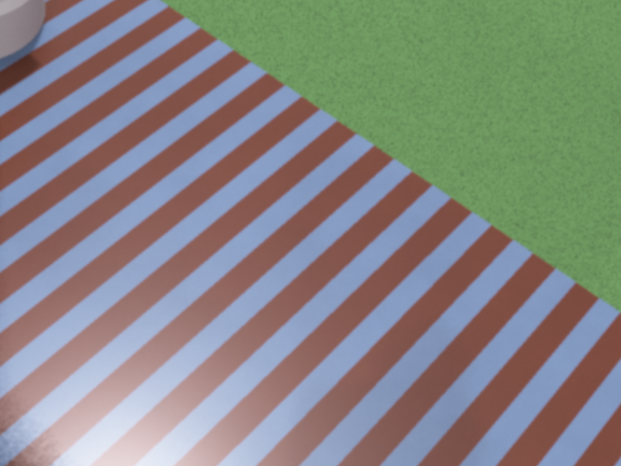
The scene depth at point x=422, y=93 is 162cm.
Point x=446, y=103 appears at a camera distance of 162cm.
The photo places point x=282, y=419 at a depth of 46cm.
